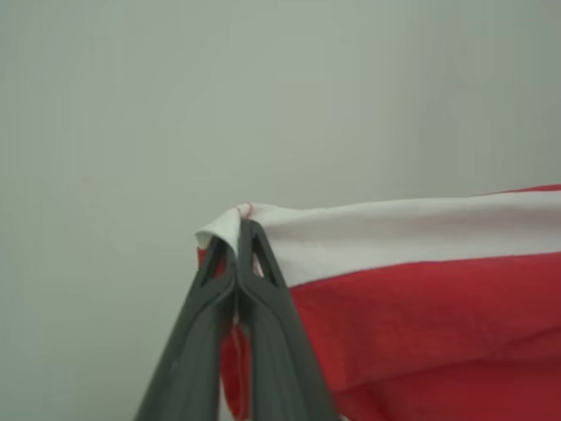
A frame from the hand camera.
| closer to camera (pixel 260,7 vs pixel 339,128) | Pixel 260,7 |
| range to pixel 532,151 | 666 mm |
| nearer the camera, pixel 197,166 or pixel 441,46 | Pixel 197,166 |
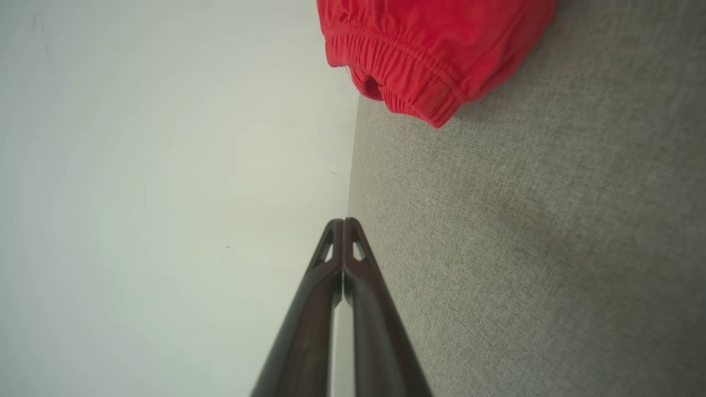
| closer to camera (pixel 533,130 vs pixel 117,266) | Pixel 533,130 |
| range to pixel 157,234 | 542 mm |
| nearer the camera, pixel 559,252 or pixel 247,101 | Pixel 559,252 |
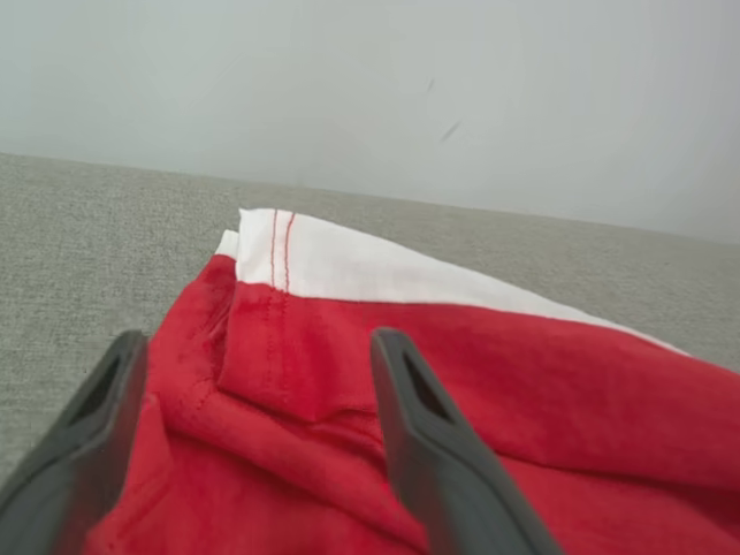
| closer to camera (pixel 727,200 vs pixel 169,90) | Pixel 169,90 |
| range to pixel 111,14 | 374 mm |
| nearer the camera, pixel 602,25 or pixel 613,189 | Pixel 602,25 |
